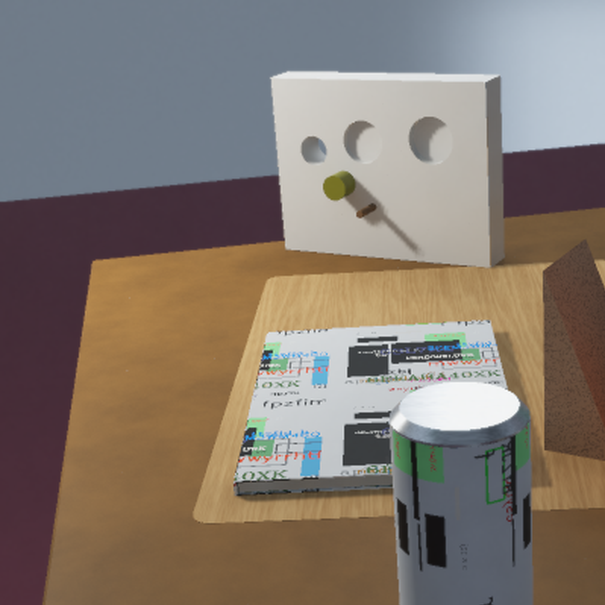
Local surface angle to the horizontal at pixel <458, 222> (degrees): 90 degrees
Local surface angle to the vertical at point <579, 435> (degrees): 0 degrees
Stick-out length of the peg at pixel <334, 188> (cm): 2.0 cm
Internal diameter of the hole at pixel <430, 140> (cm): 4.1 cm
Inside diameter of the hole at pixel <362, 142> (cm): 3.8 cm
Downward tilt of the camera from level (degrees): 19 degrees
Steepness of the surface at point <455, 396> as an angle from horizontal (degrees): 0 degrees
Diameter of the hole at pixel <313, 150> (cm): 2.6 cm
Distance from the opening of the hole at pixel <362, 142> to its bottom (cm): 0.7 cm
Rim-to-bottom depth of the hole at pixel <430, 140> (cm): 1.0 cm
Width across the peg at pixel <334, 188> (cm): 2.2 cm
